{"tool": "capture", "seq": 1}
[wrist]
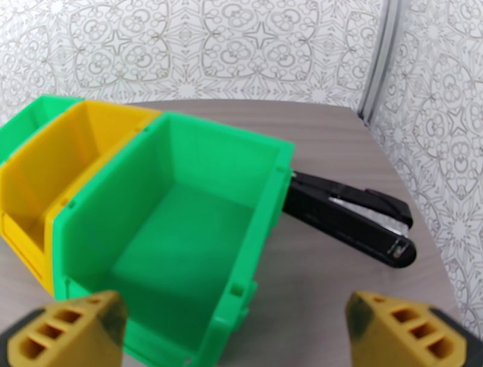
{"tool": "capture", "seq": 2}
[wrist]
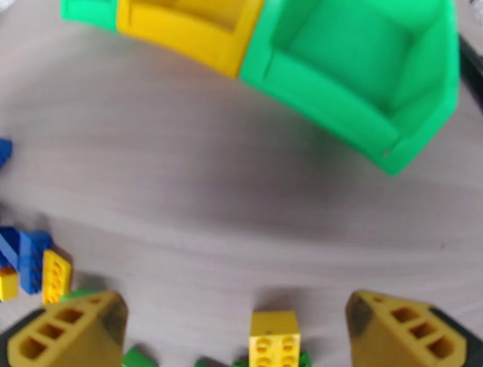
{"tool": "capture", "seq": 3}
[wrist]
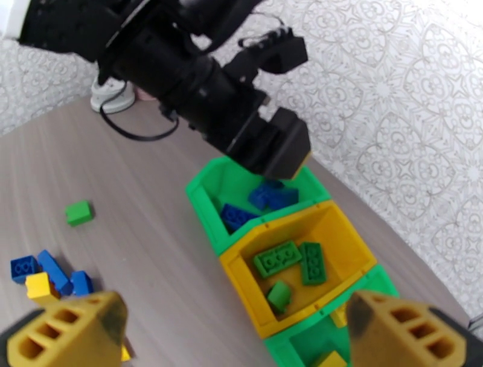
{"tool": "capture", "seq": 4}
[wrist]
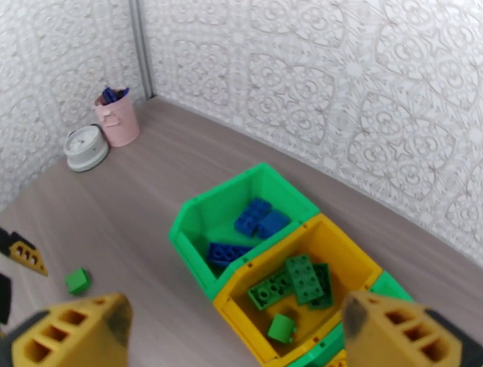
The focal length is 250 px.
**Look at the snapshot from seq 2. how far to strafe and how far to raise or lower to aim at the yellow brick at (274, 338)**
0.8 inches right, then 2.3 inches down

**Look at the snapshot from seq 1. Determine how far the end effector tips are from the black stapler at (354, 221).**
6.1 inches

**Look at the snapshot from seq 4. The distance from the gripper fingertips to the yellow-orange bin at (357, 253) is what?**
9.7 inches

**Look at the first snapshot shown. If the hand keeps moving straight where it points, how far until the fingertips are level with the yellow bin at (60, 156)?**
6.1 inches

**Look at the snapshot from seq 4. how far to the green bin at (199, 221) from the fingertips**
11.2 inches

